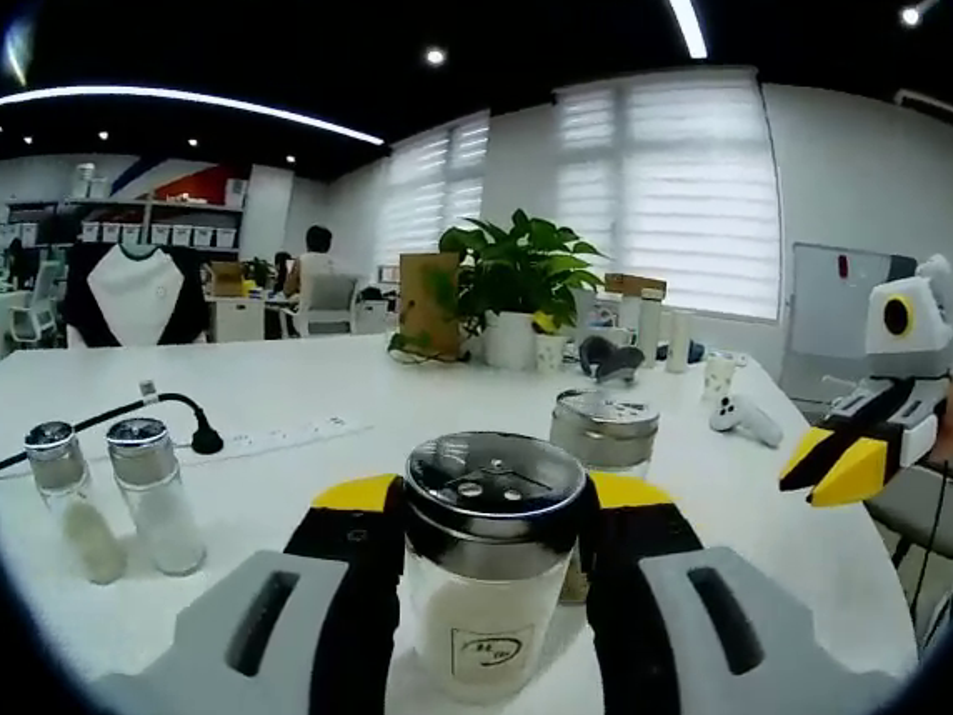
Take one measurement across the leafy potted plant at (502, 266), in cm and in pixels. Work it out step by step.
Physical size ≈ 31.1 cm
Endpoints: (462, 229), (561, 323)
Size in pixels = √((561 - 462)² + (323 - 229)²) = 137 px
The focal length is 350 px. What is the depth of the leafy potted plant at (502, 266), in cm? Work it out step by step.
Depth = focal length · physical size / size in pixels = 350 · 31.1 / 137 = 79.5 cm
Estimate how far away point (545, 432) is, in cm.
42.7
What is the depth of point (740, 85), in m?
1.576
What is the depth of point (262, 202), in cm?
393.1
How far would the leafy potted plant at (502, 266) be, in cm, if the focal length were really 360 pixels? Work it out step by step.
Depth = focal length · physical size / size in pixels = 360 · 31.1 / 137 = 81.7 cm
